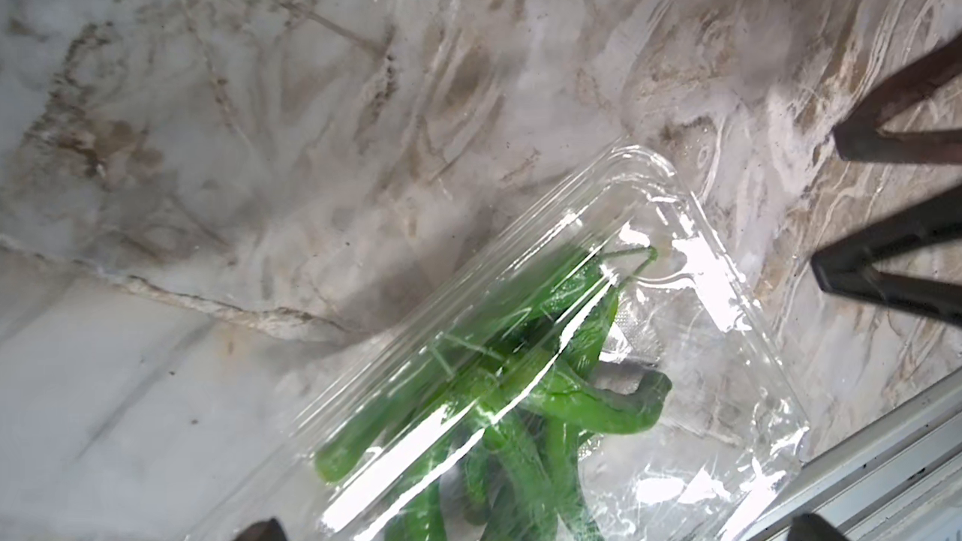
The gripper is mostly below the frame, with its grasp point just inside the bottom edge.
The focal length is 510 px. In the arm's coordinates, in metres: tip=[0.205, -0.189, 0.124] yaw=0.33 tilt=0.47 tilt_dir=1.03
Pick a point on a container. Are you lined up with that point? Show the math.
Container: at (680, 481)
Going straight down, the gripper lands at: (436, 345)
Error right in the picture: about 0.120 m
Error up in the picture: about -0.084 m
Picture right, in the arm's axes = (cos(yaw), sin(yaw)) = (cos(0.33), sin(0.33)) = (0.946, 0.324)
Picture up, in the arm's axes = (-sin(yaw), cos(yaw)) = (-0.324, 0.946)
Move = error right * picture right + error up * picture up = 0.120 * (0.946, 0.324) + (-0.084) * (-0.324, 0.946) = (0.141, -0.041) m
Target = tip + move = (0.205, -0.189) + (0.141, -0.041) = (0.346, -0.230) m
Length of the move = sqrt(0.141^2 + (-0.041)^2) = 0.147 m
Lined up (within 0.02 m)? 0.147 >= 0.02, so no
